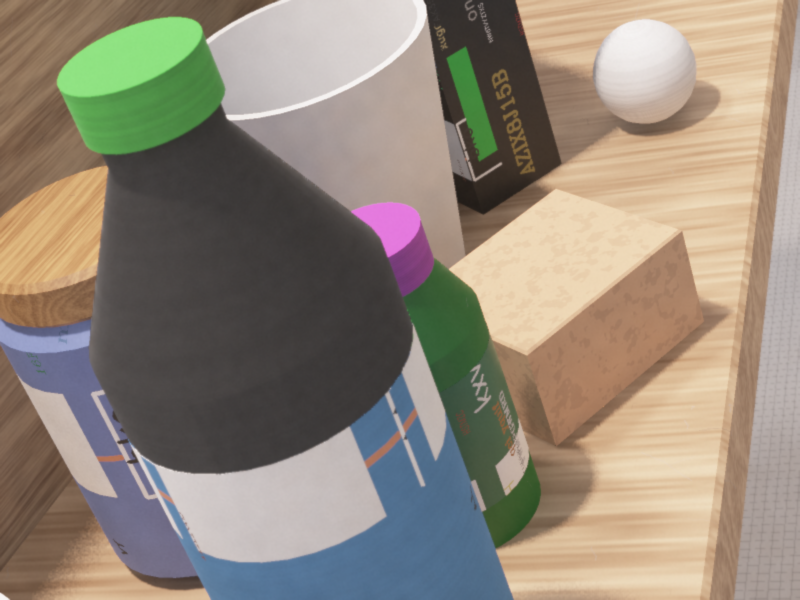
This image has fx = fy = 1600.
(1) How much farther from the viewer is the ball located at (x=644, y=71) than the bottle located at (x=263, y=351)?
[A] 16.8 cm
[B] 28.5 cm
Solution: [B]
(2) How much farther from the viewer is the spot at pixel (x=429, y=235) than the box located at (x=580, y=305)?
[A] 3.5 cm
[B] 16.0 cm
[C] 7.5 cm
Solution: [C]
(3) How much farther from the viewer is the spot at pixel (x=396, y=18) than the spot at pixel (x=149, y=546)?
[A] 4.1 cm
[B] 1.9 cm
[C] 18.1 cm
[D] 8.6 cm
Solution: [D]
(4) What distance is the spot at pixel (x=291, y=217) from the camera at?
[A] 52.7 cm
[B] 32.1 cm
[C] 19.6 cm
[D] 11.9 cm
Solution: [B]
(5) depth from camera for the spot at pixel (x=519, y=382)
[A] 11.1 cm
[B] 100.2 cm
[C] 48.1 cm
[D] 23.1 cm
Solution: [C]
(6) Quick check: how far is the spot at pixel (x=685, y=95) from the ball located at (x=644, y=71)?
[A] 9.5 cm
[B] 2.1 cm
[C] 4.5 cm
[D] 20.0 cm
Solution: [B]
